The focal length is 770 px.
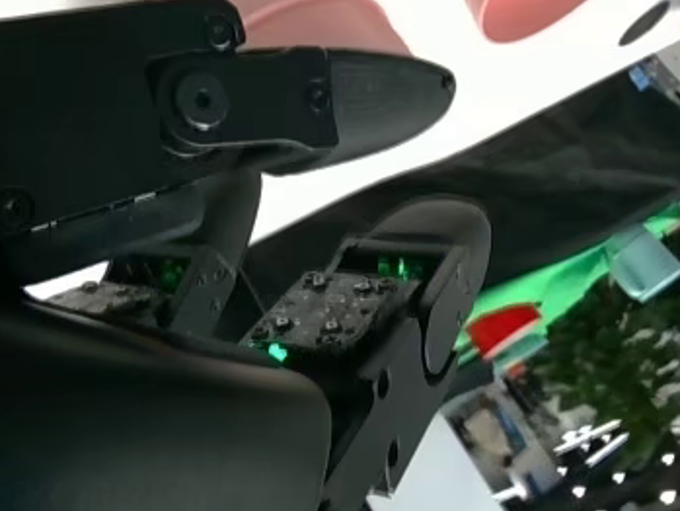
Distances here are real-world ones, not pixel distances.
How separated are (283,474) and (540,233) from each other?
848 mm

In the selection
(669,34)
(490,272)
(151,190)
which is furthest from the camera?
(490,272)

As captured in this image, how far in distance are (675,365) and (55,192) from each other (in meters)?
3.072

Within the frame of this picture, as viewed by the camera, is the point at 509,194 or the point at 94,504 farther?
the point at 509,194

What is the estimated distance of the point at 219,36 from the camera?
0.302 ft

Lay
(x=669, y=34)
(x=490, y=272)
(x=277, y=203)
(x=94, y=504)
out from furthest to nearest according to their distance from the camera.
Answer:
(x=490, y=272) > (x=669, y=34) > (x=277, y=203) > (x=94, y=504)

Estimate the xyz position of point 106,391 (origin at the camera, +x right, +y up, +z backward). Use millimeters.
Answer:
(-21, -12, -69)

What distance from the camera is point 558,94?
69.1cm

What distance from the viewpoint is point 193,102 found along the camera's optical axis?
0.292ft

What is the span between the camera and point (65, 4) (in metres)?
0.292

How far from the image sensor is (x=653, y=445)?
2.854 metres

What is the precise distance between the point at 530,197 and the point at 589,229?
0.083 metres

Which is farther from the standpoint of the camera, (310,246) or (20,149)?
(310,246)

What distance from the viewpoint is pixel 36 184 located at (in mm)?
79

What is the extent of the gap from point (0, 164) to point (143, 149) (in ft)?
0.052

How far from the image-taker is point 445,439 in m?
1.871

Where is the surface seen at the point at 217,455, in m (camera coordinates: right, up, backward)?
(-0.012, -0.020, -0.078)

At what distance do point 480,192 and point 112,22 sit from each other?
2.723ft

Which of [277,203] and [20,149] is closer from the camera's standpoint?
[20,149]

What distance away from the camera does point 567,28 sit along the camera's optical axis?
0.577m

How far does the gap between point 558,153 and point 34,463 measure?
2.936ft

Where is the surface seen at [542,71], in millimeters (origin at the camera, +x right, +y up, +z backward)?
(169, 154, -632)

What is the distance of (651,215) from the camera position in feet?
3.181
